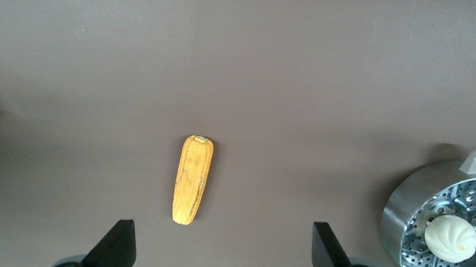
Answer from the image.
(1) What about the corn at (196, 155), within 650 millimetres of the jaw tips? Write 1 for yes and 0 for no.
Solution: 1
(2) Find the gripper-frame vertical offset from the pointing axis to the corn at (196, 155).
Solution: 34 millimetres down
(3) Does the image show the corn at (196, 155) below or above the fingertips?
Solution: above
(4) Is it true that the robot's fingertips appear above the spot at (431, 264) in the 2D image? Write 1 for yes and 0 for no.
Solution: 1
